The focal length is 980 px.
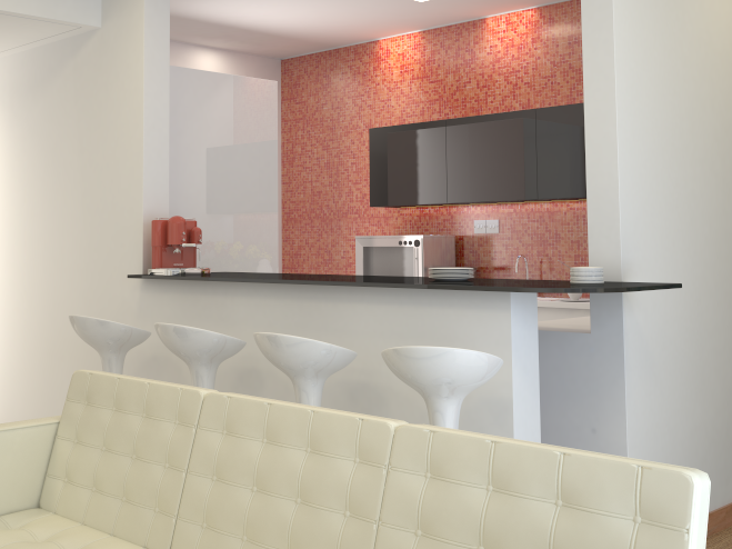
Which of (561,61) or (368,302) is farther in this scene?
(561,61)

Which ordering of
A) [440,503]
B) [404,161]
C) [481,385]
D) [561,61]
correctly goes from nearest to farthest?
[440,503] → [481,385] → [561,61] → [404,161]

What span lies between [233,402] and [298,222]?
6.38 metres

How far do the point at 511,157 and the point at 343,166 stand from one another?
2063 mm

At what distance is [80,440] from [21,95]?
397cm

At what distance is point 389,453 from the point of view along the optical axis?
2571 mm

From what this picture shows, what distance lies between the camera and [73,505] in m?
3.41

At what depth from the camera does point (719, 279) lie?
5106mm

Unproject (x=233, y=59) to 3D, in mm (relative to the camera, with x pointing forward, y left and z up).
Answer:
(8987, 1231, 2003)

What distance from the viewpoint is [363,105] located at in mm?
8714

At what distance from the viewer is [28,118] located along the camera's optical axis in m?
6.65

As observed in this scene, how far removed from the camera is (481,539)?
235cm

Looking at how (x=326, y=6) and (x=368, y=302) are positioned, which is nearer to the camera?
(x=368, y=302)

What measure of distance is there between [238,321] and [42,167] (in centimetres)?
226

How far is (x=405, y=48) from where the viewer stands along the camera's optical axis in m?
8.36

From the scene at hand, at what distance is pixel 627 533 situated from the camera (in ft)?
6.97

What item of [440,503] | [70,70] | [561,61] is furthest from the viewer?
[561,61]

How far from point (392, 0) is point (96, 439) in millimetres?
4735

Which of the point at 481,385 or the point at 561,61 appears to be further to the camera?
the point at 561,61

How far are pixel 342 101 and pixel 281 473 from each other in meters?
6.44

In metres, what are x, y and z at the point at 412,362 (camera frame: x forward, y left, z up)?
(3.64, -0.17, -0.32)

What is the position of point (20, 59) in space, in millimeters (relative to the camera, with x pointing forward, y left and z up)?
(6717, 2452, 1516)

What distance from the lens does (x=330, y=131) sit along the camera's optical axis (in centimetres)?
900
